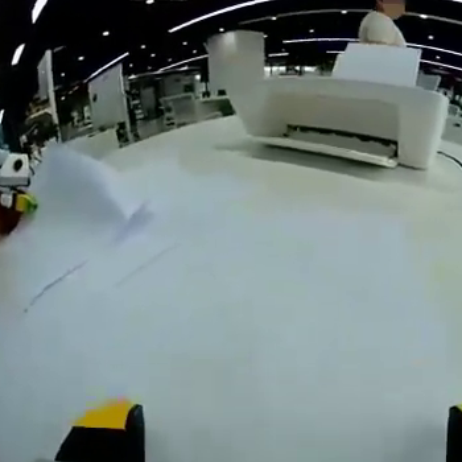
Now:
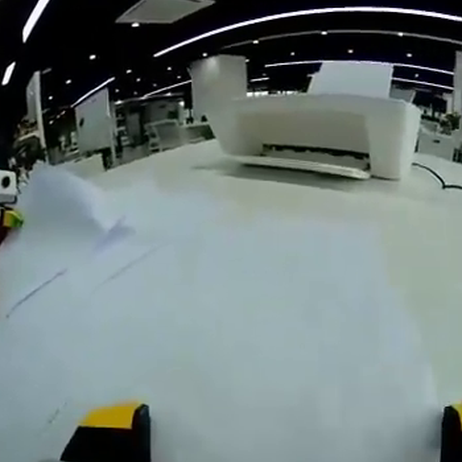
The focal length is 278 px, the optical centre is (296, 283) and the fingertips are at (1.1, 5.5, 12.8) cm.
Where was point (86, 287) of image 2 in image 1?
[105, 276]
